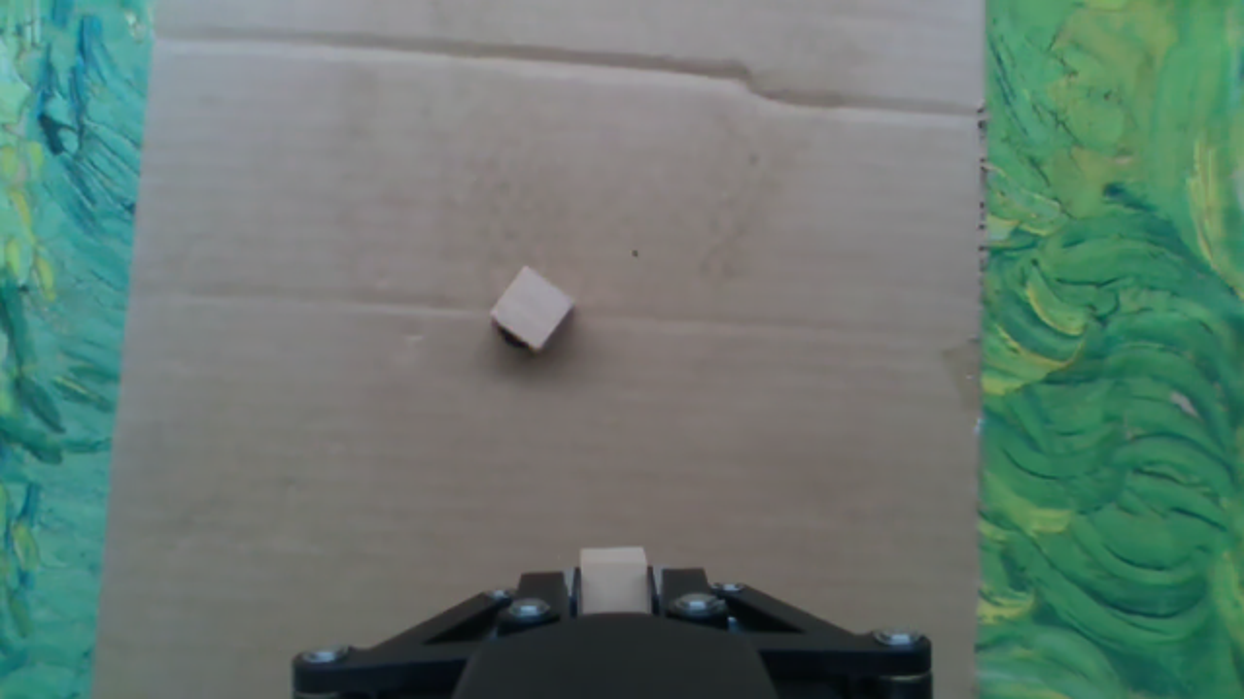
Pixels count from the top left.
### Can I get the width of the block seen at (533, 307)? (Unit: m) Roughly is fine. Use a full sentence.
The real-world width of the block seen at (533, 307) is close to 0.02m.

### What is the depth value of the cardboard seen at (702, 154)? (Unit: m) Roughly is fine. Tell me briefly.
The cardboard seen at (702, 154) is at a depth of 0.30m.

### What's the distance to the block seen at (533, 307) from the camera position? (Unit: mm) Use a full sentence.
From the lens, the block seen at (533, 307) is about 277mm away.

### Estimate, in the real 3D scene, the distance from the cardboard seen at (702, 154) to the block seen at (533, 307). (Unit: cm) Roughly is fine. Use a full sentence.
The vector from the cardboard seen at (702, 154) to the block seen at (533, 307) has a length of 8cm.

